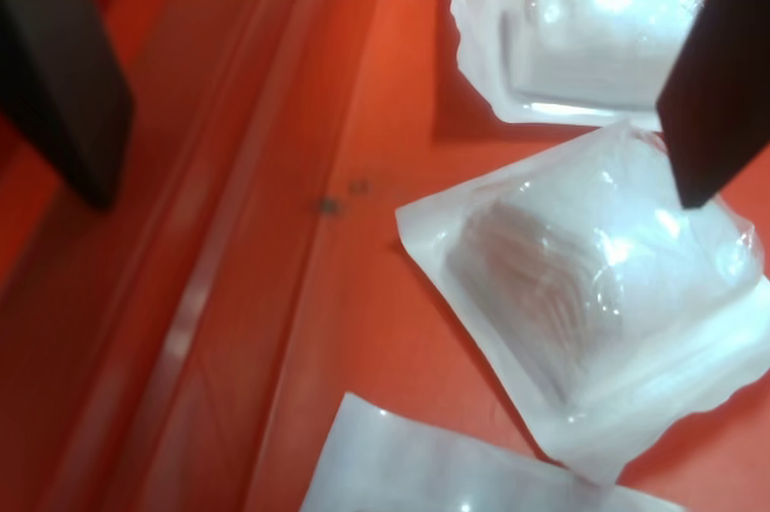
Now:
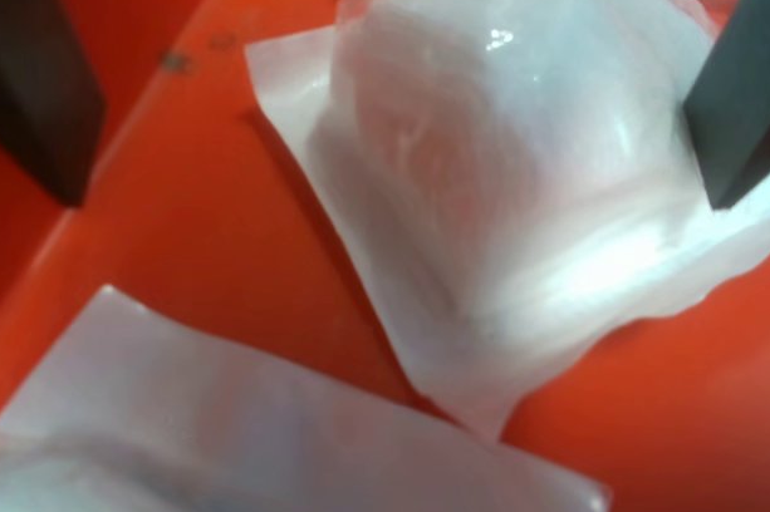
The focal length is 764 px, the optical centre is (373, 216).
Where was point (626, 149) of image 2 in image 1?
[674, 304]
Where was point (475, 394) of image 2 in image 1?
[590, 454]
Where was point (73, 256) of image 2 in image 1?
[305, 368]
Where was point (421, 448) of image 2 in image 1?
[563, 489]
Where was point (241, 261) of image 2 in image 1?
[416, 365]
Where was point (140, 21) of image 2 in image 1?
[313, 188]
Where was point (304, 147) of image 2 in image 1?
[440, 276]
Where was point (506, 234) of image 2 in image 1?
[602, 353]
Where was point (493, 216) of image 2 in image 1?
[594, 344]
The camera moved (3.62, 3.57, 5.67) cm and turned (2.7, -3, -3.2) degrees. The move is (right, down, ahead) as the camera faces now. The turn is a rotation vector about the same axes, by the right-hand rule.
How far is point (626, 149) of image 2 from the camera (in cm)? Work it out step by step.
Same point in image 1: (674, 304)
Lens distortion: small
With the camera's turn undone = (674, 304) rotated by (-2.7, 3, 3.2) degrees = (717, 361)
Parallax in y = 361 - 149 = 212 px
Pixels from centre = 361 - 216 = 145 px
Depth = (focal length * move down - pixels from centre * move ahead) / parallax = (764 * 3.57 - 145 * 5.67) / 212 = (2727.48 - 822.15) / 212 = 1905.33 / 212 = 9.0 cm
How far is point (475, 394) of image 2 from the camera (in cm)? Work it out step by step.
Same point in image 1: (590, 454)
Lens distortion: small
With the camera's turn undone = (590, 454) rotated by (-2.7, 3, 3.2) degrees = (623, 512)
Parallax in x = 623 - 475 = 148 px
Pixels from centre = 623 - 373 = 250 px
Depth = (focal length * move right - pixels from centre * move ahead) / parallax = (764 * 3.62 - 250 * 5.67) / 148 = (2765.68 - 1417.5) / 148 = 1348.18 / 148 = 9.1 cm
